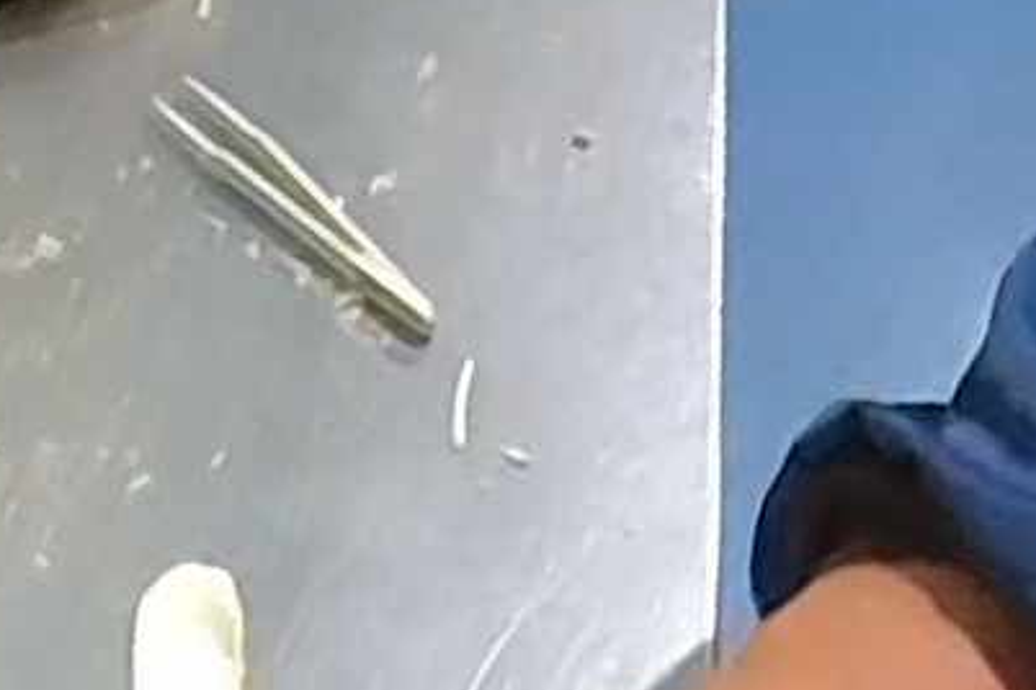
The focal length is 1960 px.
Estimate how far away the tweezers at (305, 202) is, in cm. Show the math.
Opposite edges: (159, 94), (431, 340)
Real size parallel to the image plane ≈ 9.9 cm
Size in the image = √((431 - 159)² + (340 - 94)²) = 367 px
Depth = focal length · real size / size in the image = 1960 · 9.9 / 367 = 52.9 cm
